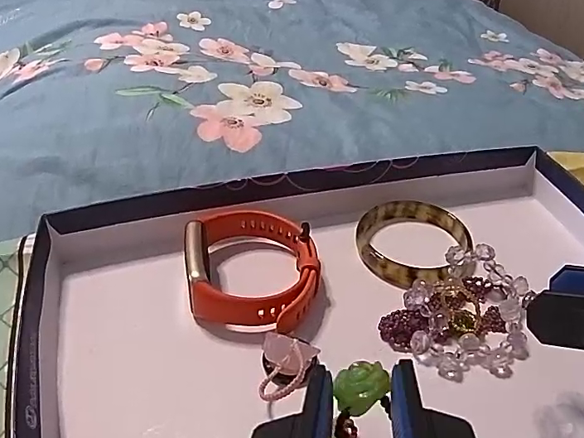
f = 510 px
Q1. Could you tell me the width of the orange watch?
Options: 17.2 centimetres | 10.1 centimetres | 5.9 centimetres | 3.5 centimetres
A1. 5.9 centimetres

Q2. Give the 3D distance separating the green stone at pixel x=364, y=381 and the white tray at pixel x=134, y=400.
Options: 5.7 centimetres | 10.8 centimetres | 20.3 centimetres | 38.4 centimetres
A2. 10.8 centimetres

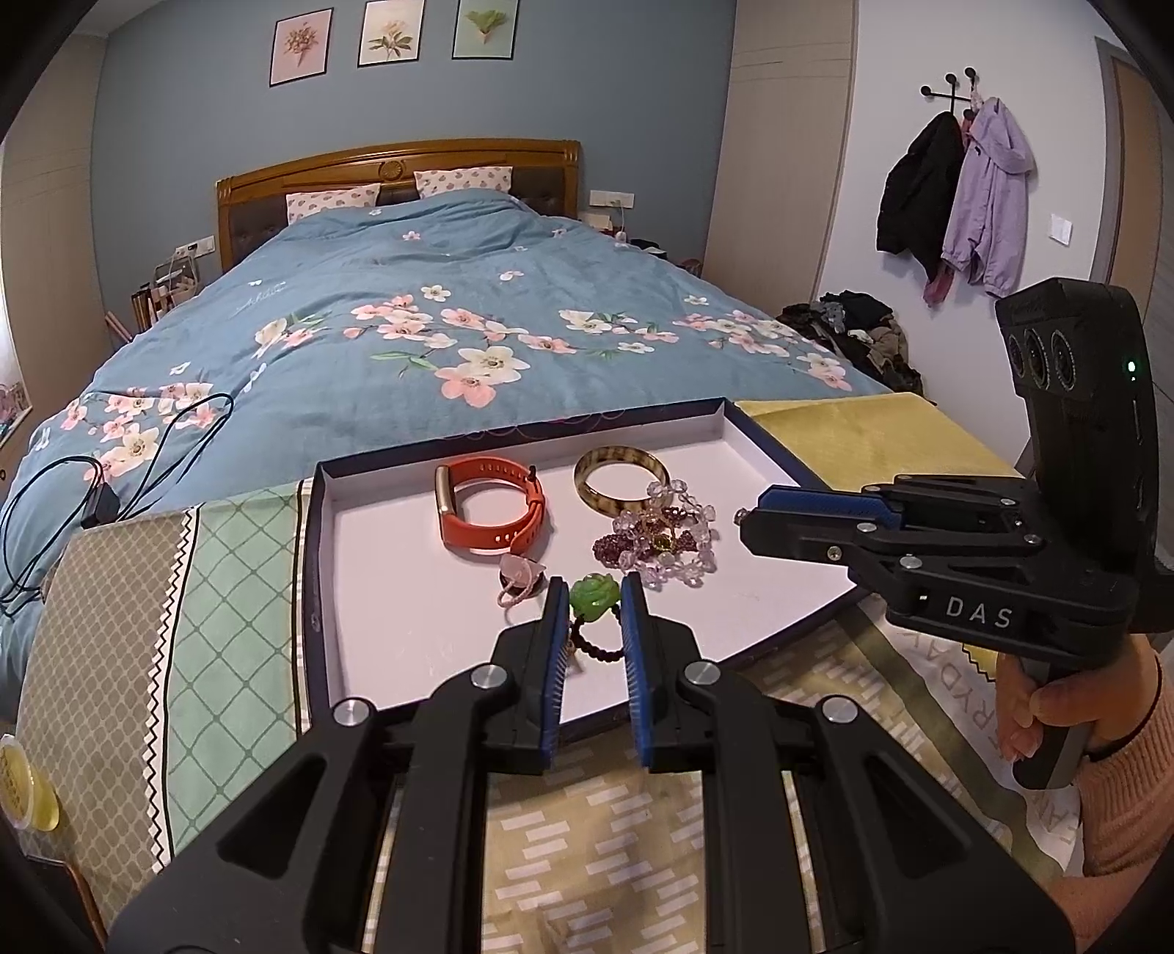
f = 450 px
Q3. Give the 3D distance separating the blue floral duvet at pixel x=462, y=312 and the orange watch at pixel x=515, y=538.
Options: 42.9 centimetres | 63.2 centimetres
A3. 63.2 centimetres

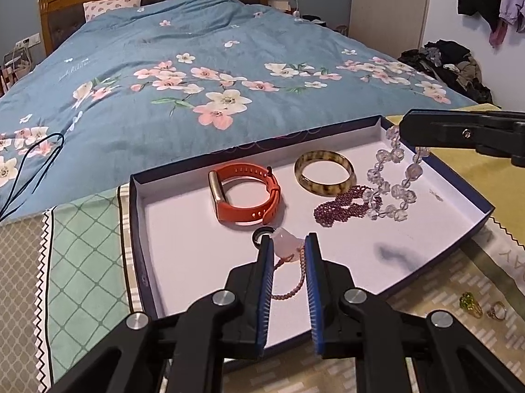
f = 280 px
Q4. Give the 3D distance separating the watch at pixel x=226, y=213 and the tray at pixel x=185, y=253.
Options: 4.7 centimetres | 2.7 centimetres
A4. 4.7 centimetres

